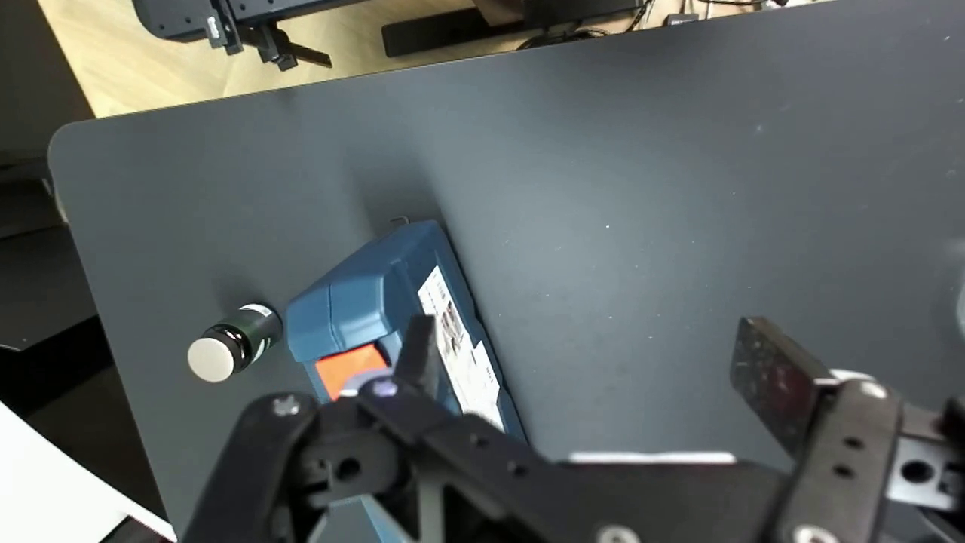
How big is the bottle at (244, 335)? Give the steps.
Actual span: about 13.1 cm
Endpoints: (193, 371), (277, 313)
Span in the image = sqrt((277 - 193)^2 + (371 - 313)^2) = 102 px
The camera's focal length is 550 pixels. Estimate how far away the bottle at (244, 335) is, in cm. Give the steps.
Distance from the camera = focal length * actual span / span in the image = 550 * 13.1 / 102 = 70.6 cm
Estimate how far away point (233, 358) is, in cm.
63.7
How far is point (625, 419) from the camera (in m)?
0.734
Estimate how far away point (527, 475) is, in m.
0.084
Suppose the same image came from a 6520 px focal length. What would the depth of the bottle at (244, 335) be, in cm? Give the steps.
Distance from the camera = focal length * actual span / span in the image = 6520 * 13.1 / 102 = 837.4 cm
